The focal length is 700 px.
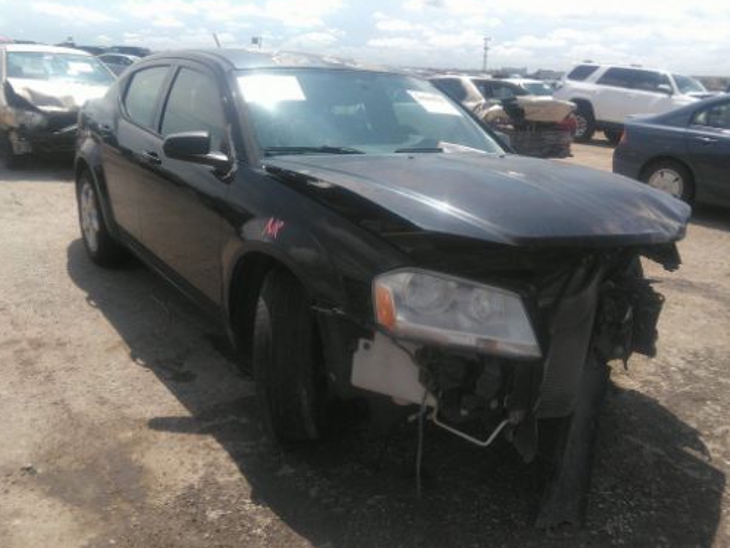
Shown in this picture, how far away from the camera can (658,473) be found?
2.92 metres

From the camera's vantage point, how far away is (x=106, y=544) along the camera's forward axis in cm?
245

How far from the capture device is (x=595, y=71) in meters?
16.5

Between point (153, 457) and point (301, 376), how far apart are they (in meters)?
0.77

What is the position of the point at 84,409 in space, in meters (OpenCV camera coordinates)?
(-1.31, 0.63, 3.34)

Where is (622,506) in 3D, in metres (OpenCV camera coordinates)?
(0.99, 0.90, 2.69)

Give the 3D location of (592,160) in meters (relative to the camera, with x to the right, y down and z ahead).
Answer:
(4.30, -2.13, 13.10)

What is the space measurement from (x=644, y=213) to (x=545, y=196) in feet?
1.25

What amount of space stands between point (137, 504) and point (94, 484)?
0.24 m

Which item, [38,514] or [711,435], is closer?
[38,514]

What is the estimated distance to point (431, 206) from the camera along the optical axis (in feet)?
7.73

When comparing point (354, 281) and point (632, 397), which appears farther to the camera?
point (632, 397)

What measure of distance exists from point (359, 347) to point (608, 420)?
5.06ft

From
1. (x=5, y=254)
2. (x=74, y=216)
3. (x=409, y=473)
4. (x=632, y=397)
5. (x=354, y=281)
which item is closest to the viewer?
(x=354, y=281)

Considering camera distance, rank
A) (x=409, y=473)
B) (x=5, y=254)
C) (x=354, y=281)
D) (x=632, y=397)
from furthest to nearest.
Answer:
(x=5, y=254)
(x=632, y=397)
(x=409, y=473)
(x=354, y=281)

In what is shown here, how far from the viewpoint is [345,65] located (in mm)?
3973

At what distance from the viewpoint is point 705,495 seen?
2799 millimetres

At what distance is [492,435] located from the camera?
2.32 meters

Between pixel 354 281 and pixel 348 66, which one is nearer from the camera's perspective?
pixel 354 281

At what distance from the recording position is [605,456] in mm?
3031

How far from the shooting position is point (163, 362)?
3.84 m

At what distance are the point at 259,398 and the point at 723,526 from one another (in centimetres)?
186

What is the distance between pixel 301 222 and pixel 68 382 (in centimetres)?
172
